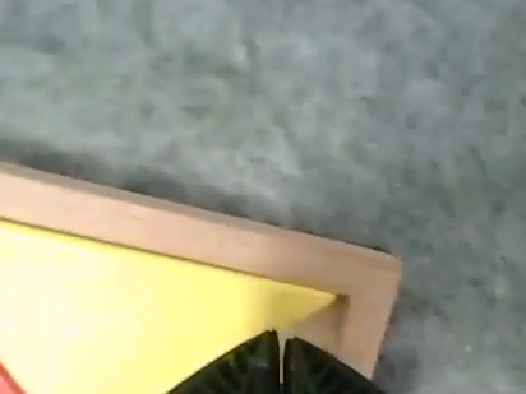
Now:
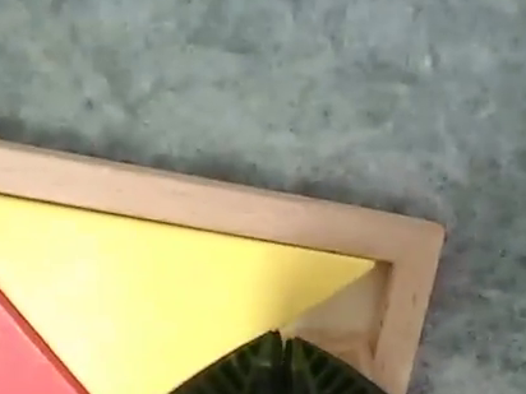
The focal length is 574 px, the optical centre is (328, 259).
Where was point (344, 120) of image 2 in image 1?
[167, 116]
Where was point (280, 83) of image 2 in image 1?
[95, 80]
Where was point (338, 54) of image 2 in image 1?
[153, 47]
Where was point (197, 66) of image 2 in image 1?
[6, 67]
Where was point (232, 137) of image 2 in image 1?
[52, 138]
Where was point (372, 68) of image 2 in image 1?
[190, 61]
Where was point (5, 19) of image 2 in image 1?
out of view
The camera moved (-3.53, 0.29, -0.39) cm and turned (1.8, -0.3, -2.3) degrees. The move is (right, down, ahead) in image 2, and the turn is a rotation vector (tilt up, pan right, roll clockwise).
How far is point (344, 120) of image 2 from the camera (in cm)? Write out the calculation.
In image 1: (167, 116)
Lens distortion: small
Corrected for the turn = (167, 116) rotated by (-1.8, 0.3, 2.3) degrees = (177, 129)
Shift in x = 177 - 344 = -167 px
Pixels from centre = 177 - 328 = -151 px
Depth = (focal length · move right - pixels from centre · move ahead) / shift = (574 · (-3.53) - (-151) · (-0.39)) / (-167) = (-2026.22 - 58.89) / (-167) = -2085.11 / (-167) = 12.5 cm
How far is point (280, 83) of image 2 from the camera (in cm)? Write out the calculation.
In image 1: (95, 80)
Lens distortion: small
Corrected for the turn = (95, 80) rotated by (-1.8, 0.3, 2.3) degrees = (108, 91)
Shift in x = 108 - 280 = -172 px
Pixels from centre = 108 - 328 = -220 px
Depth = (focal length · move right - pixels from centre · move ahead) / shift = (574 · (-3.53) - (-220) · (-0.39)) / (-172) = (-2026.22 - 85.8) / (-172) = -2112.02 / (-172) = 12.3 cm
